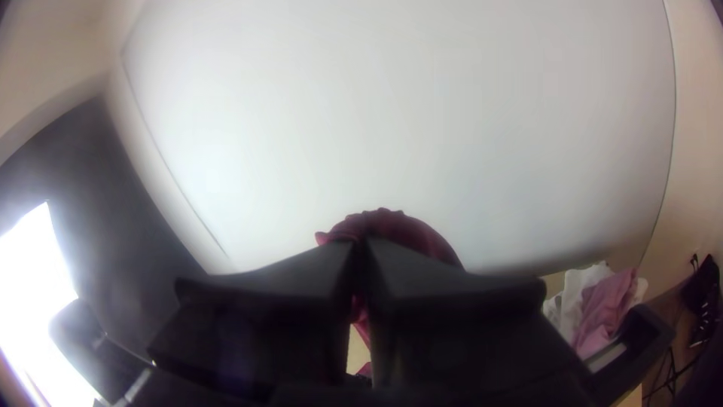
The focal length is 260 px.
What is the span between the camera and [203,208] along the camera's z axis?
3.411ft

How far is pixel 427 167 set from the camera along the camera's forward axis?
582 millimetres

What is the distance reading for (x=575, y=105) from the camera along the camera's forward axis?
0.393 metres

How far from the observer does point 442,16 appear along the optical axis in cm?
40.9

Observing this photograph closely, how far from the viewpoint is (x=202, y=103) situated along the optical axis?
0.713 m

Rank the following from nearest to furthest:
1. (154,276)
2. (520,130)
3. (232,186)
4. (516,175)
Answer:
1. (520,130)
2. (516,175)
3. (232,186)
4. (154,276)

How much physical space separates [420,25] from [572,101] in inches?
14.02

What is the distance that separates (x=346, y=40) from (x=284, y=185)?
18.21 inches

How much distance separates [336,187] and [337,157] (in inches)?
3.71

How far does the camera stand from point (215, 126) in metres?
0.744

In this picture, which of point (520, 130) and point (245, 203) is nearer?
point (520, 130)

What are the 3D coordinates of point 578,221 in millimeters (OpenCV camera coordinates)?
(584, 133, 509)

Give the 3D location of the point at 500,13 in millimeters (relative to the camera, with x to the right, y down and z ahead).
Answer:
(259, -300, 366)

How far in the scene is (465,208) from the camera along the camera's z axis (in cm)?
60.1

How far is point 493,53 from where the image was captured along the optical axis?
16.23 inches

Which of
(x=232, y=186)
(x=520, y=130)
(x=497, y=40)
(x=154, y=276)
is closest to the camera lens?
(x=497, y=40)

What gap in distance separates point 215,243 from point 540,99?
4.827 ft

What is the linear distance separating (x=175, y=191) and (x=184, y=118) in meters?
0.516

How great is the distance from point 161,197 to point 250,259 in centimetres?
73.7

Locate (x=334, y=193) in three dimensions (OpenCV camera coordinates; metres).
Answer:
(-0.075, 0.056, 0.710)

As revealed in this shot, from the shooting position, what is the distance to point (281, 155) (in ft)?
2.318

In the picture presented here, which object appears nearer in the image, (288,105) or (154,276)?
(288,105)

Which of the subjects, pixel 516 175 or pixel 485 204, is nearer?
pixel 516 175
